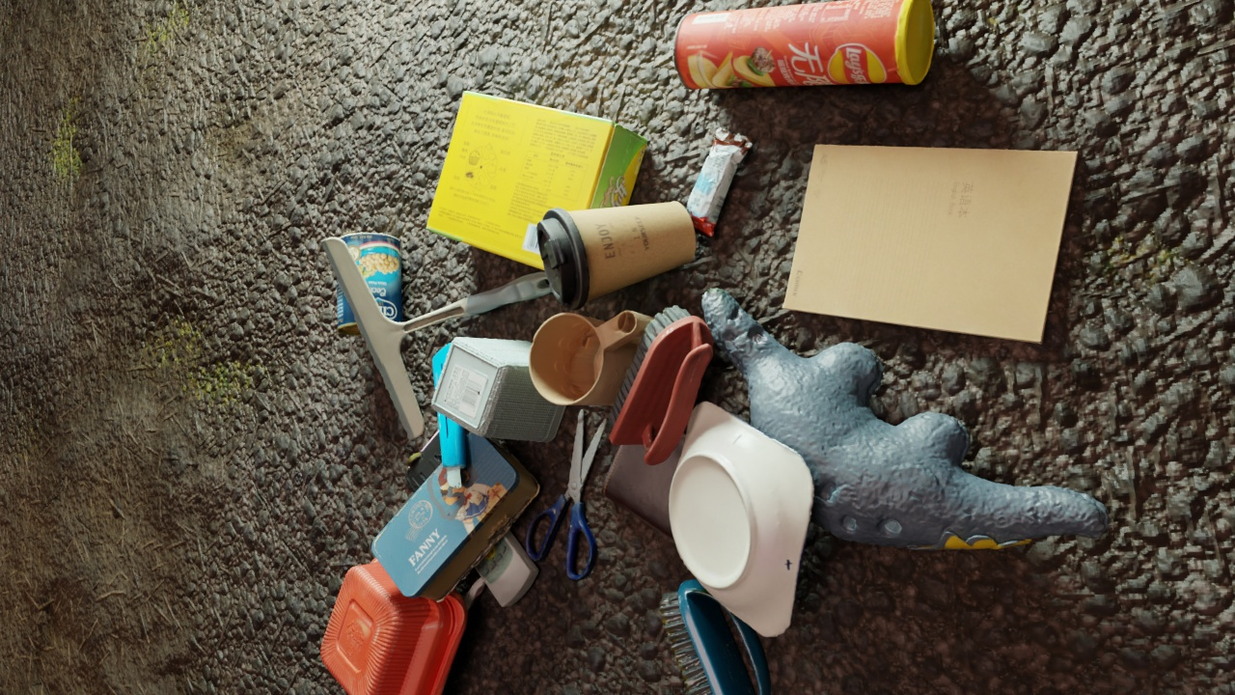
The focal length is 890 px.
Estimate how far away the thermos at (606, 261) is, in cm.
81.0
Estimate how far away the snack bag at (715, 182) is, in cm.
82.9
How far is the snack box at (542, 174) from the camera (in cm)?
92.1
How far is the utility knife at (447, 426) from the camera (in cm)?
92.4
